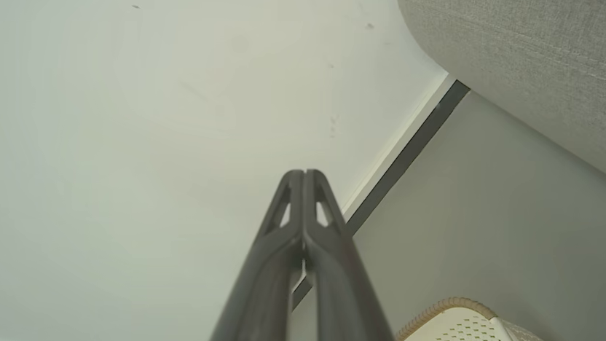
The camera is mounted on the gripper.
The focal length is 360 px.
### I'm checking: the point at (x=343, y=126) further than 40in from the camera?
Nope.

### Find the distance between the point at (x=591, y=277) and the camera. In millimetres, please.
About 423mm.

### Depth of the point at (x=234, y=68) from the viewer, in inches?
About 23.9in.

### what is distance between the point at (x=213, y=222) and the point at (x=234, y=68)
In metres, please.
About 0.349m.

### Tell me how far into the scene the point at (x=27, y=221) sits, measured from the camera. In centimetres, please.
About 71.9cm.

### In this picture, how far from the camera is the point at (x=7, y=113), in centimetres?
About 59.4cm.

